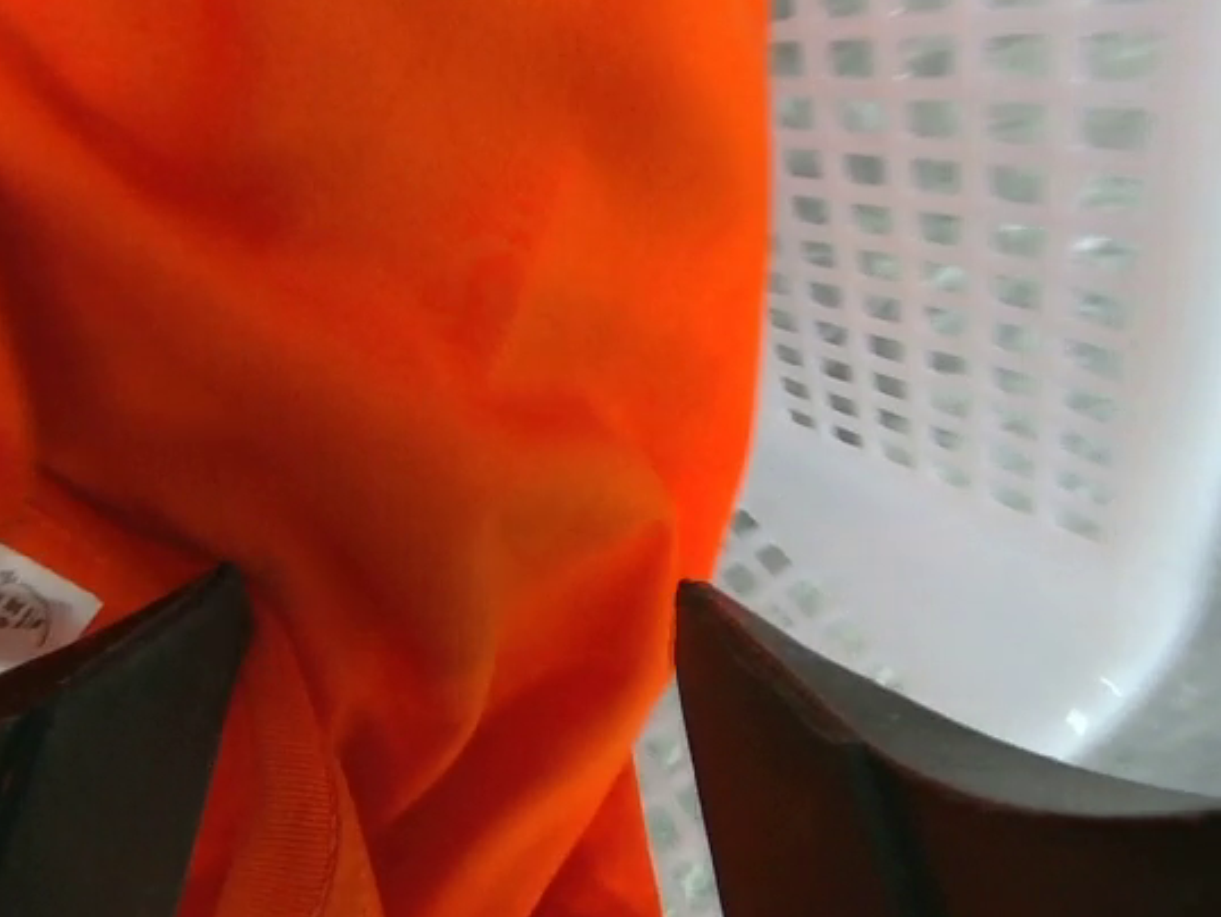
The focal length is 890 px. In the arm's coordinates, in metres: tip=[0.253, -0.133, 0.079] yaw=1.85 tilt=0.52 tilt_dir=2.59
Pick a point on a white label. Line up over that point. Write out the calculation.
White label: at (12, 609)
Spot straight below the gripper: (456, 594)
Error right in the image: about -0.067 m
Error up in the image: about 0.009 m
Image right, in the arm's axes = (cos(yaw), sin(yaw)) = (cos(1.85), sin(1.85)) = (-0.276, 0.961)
Image up, in the arm's axes = (-sin(yaw), cos(yaw)) = (-0.961, -0.276)
Move = error right * image right + error up * image up = -0.067 * (-0.276, 0.961) + 0.009 * (-0.961, -0.276) = (0.010, -0.067) m
New position = tip + move = (0.253, -0.133) + (0.010, -0.067) = (0.263, -0.200) m
Distance to move = sqrt(0.010^2 + (-0.067)^2) = 0.068 m
Lined up before the move (within 0.02 m)? 0.068 >= 0.02, so no
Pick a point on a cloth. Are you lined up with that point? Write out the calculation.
Cloth: at (321, 262)
Spot straight below the gripper: (456, 594)
Error right in the image: about -0.018 m
Error up in the image: about 0.058 m
Image right, in the arm's axes = (cos(yaw), sin(yaw)) = (cos(1.85), sin(1.85)) = (-0.276, 0.961)
Image up, in the arm's axes = (-sin(yaw), cos(yaw)) = (-0.961, -0.276)
Move = error right * image right + error up * image up = -0.018 * (-0.276, 0.961) + 0.058 * (-0.961, -0.276) = (-0.051, -0.033) m
New position = tip + move = (0.253, -0.133) + (-0.051, -0.033) = (0.202, -0.166) m
Distance to move = sqrt((-0.051)^2 + (-0.033)^2) = 0.061 m
Lined up (within 0.02 m)? 0.061 >= 0.02, so no
